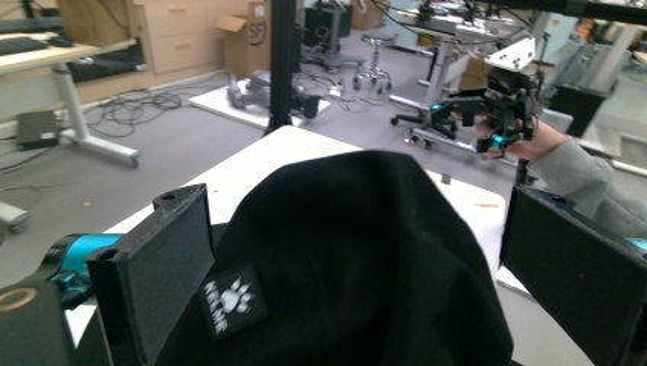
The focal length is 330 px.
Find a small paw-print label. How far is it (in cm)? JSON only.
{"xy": [231, 299], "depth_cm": 17.1}
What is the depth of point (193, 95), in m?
2.69
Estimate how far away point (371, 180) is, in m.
0.16
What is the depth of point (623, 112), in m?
3.26
